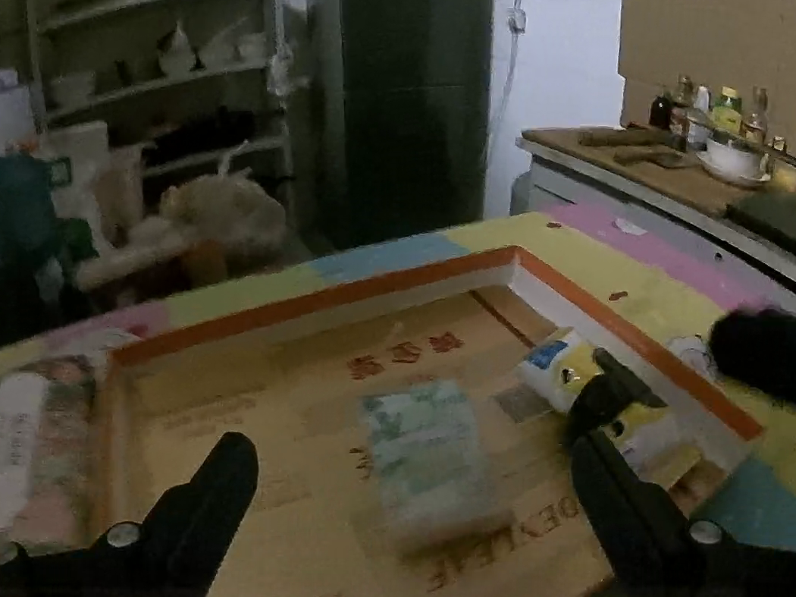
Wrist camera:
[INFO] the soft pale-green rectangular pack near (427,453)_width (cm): 4.9
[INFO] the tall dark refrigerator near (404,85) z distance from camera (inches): 67.9
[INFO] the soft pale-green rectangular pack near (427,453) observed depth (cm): 19.1
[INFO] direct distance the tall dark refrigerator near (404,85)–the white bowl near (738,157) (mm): 1313
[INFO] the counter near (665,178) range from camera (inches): 33.7
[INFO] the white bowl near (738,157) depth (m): 0.825
